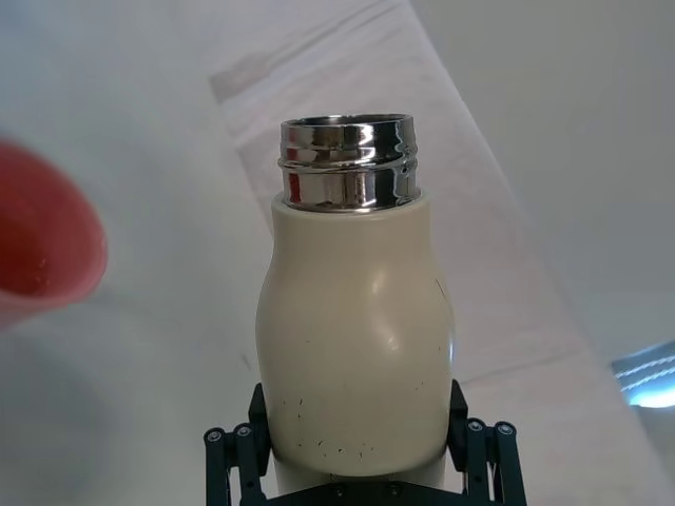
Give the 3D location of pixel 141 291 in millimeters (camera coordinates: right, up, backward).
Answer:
(-144, -23, -300)

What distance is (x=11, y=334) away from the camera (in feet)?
0.673

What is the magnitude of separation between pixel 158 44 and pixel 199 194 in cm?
22.9

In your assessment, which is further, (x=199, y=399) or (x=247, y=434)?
(x=199, y=399)

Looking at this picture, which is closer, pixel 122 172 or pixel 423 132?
pixel 122 172

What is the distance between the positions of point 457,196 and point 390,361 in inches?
17.94

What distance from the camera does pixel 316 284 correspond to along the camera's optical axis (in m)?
0.122

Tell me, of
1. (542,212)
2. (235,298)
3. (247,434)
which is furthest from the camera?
(542,212)

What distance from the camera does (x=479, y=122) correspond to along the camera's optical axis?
625 mm

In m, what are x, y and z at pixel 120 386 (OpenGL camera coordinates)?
(-0.133, -0.076, -0.248)

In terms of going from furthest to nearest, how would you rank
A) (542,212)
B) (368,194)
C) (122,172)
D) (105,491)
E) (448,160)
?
(542,212) → (448,160) → (122,172) → (105,491) → (368,194)

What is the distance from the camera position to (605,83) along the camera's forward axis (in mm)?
585

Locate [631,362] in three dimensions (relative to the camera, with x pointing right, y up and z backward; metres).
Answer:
(0.454, -0.161, -0.644)

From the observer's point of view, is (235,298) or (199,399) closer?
(199,399)

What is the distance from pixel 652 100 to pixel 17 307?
741 millimetres

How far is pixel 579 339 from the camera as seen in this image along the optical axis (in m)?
0.486

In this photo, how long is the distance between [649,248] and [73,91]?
0.734m

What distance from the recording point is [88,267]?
0.549ft

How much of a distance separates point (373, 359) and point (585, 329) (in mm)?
462

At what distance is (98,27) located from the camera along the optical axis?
408 mm

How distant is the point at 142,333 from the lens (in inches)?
11.10

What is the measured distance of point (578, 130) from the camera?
60.1 cm

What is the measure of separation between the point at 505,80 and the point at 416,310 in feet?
1.964
